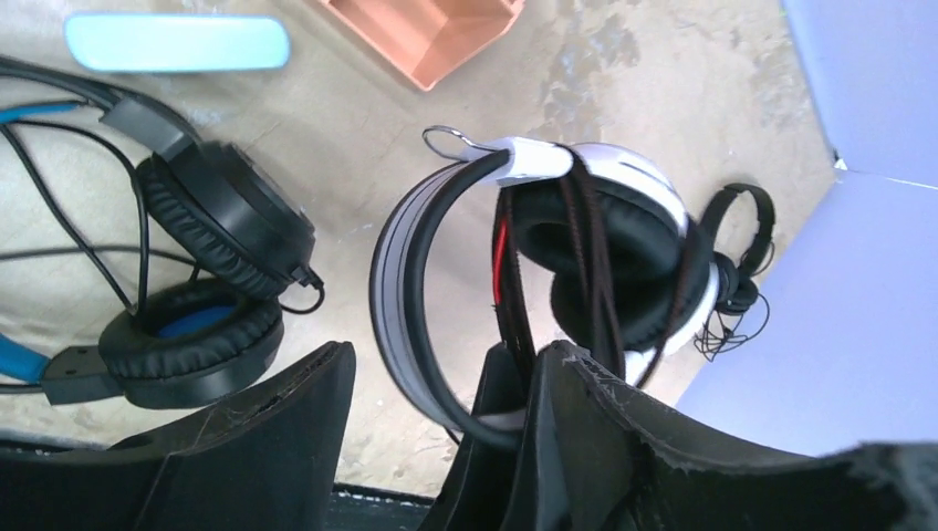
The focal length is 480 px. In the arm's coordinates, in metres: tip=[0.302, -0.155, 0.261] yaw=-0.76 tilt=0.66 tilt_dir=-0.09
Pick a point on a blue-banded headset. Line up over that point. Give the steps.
Blue-banded headset: at (187, 349)
Going straight down, the gripper lands at: (400, 298)
Gap right in the picture ≈ -0.079 m
Gap up in the picture ≈ -0.063 m
Picture right, in the arm's axes = (cos(yaw), sin(yaw)) = (cos(-0.76), sin(-0.76)) = (0.725, -0.689)
Picture up, in the arm's axes = (-sin(yaw), cos(yaw)) = (0.689, 0.725)
Move = gap right × picture right + gap up × picture up = -0.079 × (0.725, -0.689) + (-0.063) × (0.689, 0.725) = (-0.101, 0.009) m
Goal = tip + move = (0.302, -0.155) + (-0.101, 0.009) = (0.201, -0.146) m
Distance to move = √((-0.101)² + 0.009²) = 0.101 m
Lined up already (within 0.02 m)? 0.101 ≥ 0.02, so no
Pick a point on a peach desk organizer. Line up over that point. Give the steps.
Peach desk organizer: at (428, 33)
Going straight down, the gripper lands at: (400, 298)
Gap right in the picture ≈ 0.117 m
Gap up in the picture ≈ 0.095 m
Picture right, in the arm's axes = (cos(yaw), sin(yaw)) = (cos(-0.76), sin(-0.76)) = (0.725, -0.689)
Picture up, in the arm's axes = (-sin(yaw), cos(yaw)) = (0.689, 0.725)
Move = gap right × picture right + gap up × picture up = 0.117 × (0.725, -0.689) + 0.095 × (0.689, 0.725) = (0.150, -0.012) m
Goal = tip + move = (0.302, -0.155) + (0.150, -0.012) = (0.452, -0.167) m
Distance to move = √(0.150² + (-0.012)²) = 0.150 m
Lined up already (within 0.02 m)? 0.150 ≥ 0.02, so no
